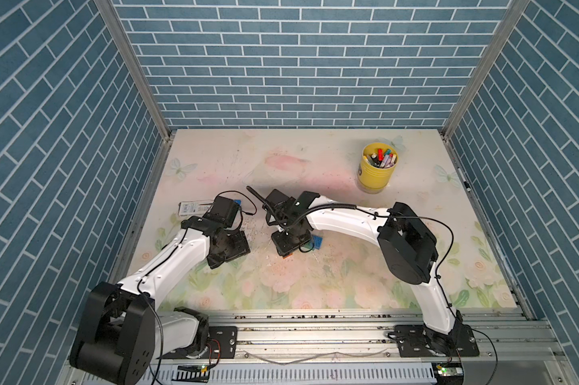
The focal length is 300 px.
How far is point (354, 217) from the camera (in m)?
0.58
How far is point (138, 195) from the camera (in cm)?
107.5
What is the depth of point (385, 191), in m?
1.05
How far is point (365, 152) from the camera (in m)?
0.97
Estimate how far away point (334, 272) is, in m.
0.87
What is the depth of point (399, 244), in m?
0.52
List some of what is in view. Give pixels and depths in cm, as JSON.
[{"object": "yellow pen cup", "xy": [378, 161], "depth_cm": 100.0}]
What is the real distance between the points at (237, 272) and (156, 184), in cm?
46.5
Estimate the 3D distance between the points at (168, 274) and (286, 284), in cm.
43.8
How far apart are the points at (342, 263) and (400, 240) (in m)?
0.41
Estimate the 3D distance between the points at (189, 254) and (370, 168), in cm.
60.2
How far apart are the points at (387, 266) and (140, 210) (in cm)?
87.9
